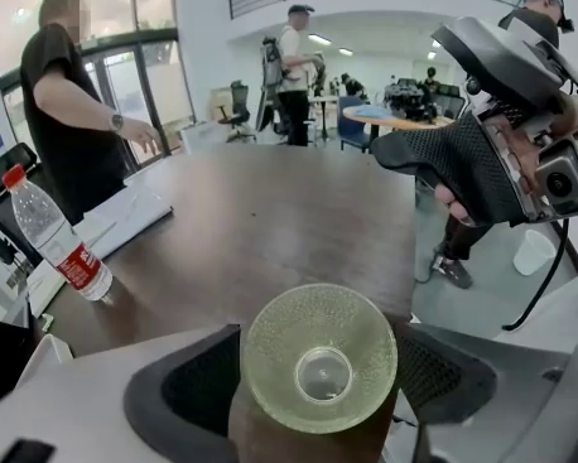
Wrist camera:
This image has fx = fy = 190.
Q1. Of the spot at column 218, row 350 and the spot at column 425, row 106, which has the smaller depth?
A1. the spot at column 218, row 350

Q2. Could you work out the distance between the spot at column 457, row 321 and the spot at column 218, row 350? In cm, please.
A2. 122 centimetres

Q3. Camera-to-spot at column 420, row 134 range? In cm, please.
A3. 10 centimetres

Q4. Roughly how far is the spot at column 467, row 119 from the spot at column 217, row 293 in the actual scene? In cm, please.
A4. 30 centimetres

Q5. Which is closer: the spot at column 467, row 119, the spot at column 457, row 321?
A5. the spot at column 467, row 119

Q6. Please report the distance between the lens and the spot at column 217, row 293. In cm, please.
A6. 23 centimetres

